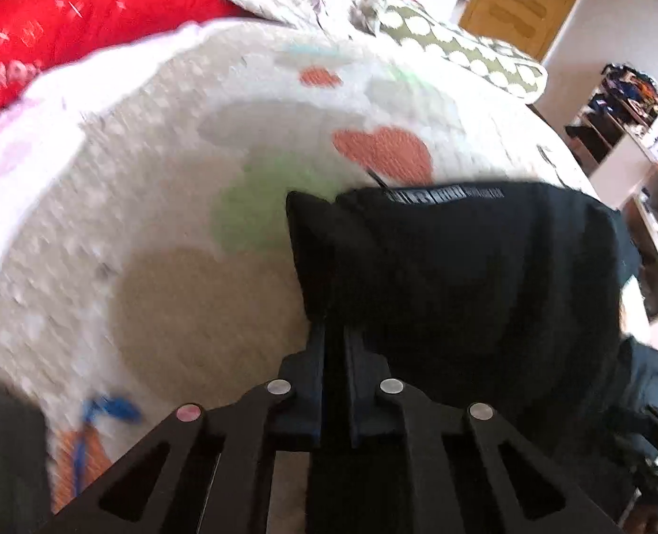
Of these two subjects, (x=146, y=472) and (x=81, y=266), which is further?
(x=81, y=266)

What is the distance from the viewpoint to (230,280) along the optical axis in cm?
14.7

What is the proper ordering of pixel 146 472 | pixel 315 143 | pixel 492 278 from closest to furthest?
pixel 146 472 → pixel 492 278 → pixel 315 143

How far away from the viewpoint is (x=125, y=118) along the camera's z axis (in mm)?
194

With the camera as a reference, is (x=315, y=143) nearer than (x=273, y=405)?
No

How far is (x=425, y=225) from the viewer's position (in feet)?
0.599

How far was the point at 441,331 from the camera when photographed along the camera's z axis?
5.80 inches

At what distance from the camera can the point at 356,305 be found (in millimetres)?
133

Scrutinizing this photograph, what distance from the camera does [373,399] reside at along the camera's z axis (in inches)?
3.07

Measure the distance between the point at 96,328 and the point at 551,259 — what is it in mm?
315

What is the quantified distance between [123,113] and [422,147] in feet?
0.946

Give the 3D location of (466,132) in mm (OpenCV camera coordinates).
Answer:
(162, -158, 290)

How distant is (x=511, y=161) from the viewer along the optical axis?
0.940 feet

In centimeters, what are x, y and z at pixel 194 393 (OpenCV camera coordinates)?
(-6.2, 5.8, 11.5)

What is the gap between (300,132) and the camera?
8.69 inches

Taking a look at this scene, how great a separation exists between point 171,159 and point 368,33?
0.483 metres

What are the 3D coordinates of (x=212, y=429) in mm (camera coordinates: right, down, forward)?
(-31, 44, 65)

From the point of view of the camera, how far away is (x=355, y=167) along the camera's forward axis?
212 mm

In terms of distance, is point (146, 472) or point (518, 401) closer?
point (146, 472)

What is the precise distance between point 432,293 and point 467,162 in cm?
17.4

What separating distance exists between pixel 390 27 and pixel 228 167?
18.04 inches

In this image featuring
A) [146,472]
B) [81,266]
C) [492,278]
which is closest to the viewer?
[146,472]

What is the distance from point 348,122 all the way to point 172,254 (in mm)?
189
